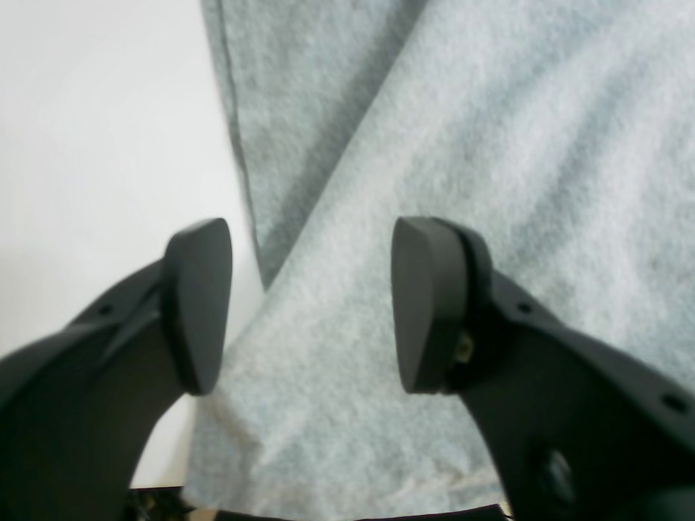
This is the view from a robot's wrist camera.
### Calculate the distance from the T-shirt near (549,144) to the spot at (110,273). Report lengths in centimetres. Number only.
30.5

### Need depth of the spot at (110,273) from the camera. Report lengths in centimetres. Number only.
27.6

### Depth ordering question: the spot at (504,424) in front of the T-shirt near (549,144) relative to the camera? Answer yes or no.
yes

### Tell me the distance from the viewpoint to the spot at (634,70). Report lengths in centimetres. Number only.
26.8

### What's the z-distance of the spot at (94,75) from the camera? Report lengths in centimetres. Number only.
27.2

